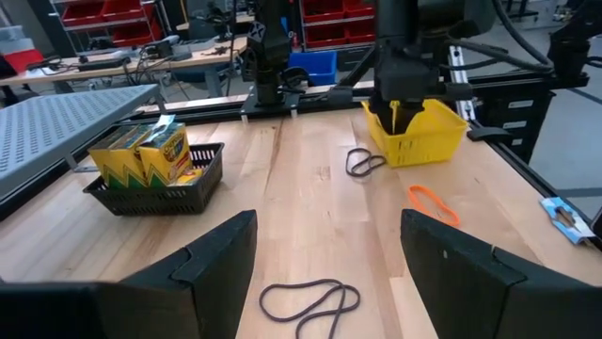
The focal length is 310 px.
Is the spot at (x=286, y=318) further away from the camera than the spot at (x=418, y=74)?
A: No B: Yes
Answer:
A
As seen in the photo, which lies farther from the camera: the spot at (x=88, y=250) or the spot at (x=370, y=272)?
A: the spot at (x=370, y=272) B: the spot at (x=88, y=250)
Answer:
B
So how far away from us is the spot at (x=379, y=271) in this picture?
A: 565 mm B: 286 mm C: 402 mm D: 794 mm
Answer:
B
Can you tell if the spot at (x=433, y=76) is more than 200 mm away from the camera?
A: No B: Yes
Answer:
B
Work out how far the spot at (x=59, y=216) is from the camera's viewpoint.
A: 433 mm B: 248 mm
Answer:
A
